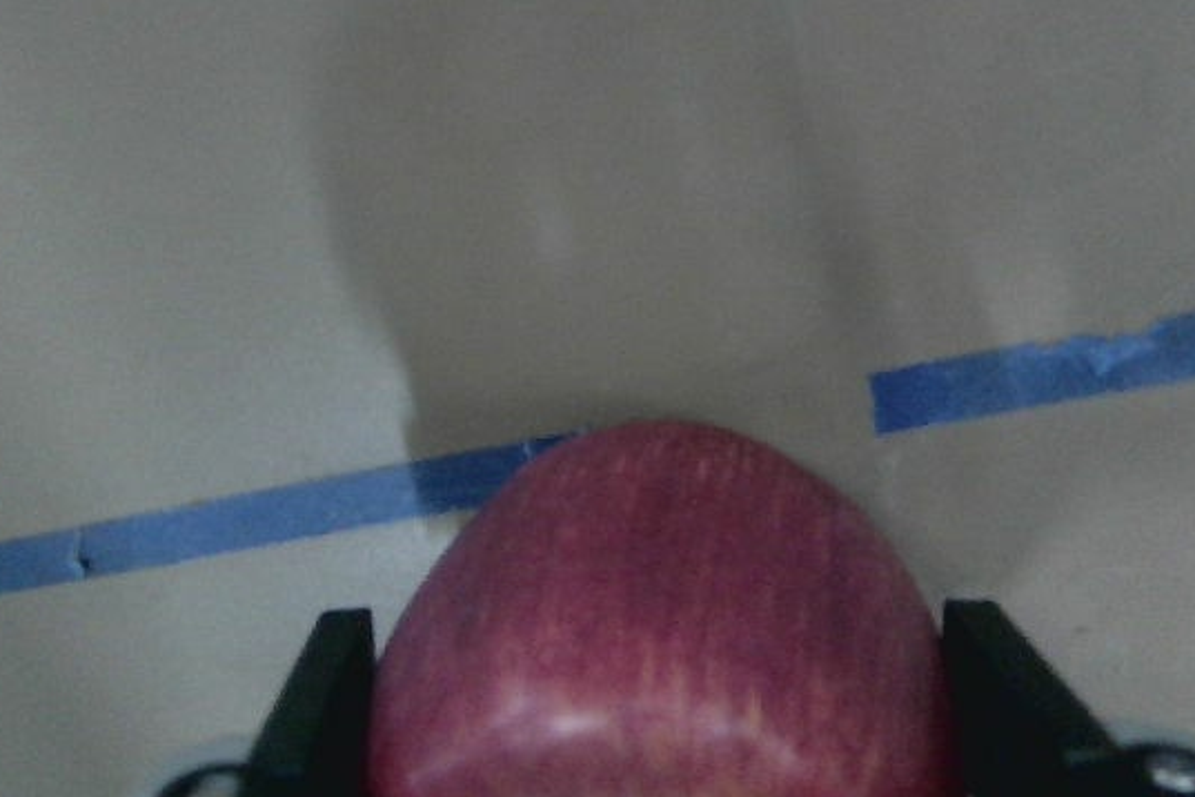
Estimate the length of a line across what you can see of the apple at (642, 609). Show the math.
Physical span ≈ 6.9 cm
Edge pixels: (408, 609), (926, 609)
Span in pixels = 926 − 408 = 518 px
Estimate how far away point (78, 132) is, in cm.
14.8
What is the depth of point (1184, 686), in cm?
15.7
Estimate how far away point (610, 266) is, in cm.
14.6
